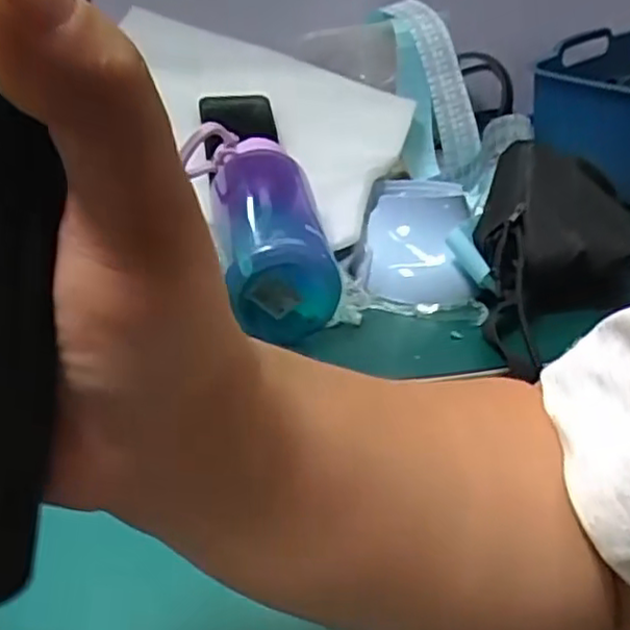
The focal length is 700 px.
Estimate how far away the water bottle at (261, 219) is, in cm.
56.6
